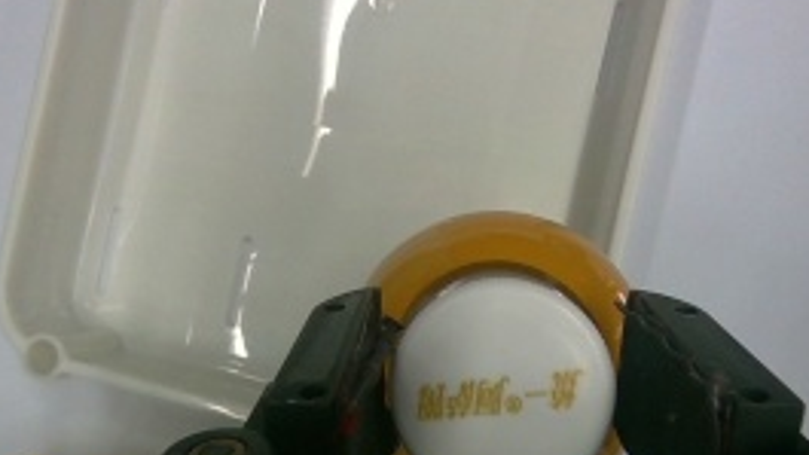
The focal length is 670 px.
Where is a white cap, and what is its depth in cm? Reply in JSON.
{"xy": [502, 364], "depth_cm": 9.6}
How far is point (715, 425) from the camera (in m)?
0.07
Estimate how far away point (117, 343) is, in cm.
25.4
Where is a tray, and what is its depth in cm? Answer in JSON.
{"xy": [297, 105], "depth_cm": 25.4}
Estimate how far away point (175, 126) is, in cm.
25.8
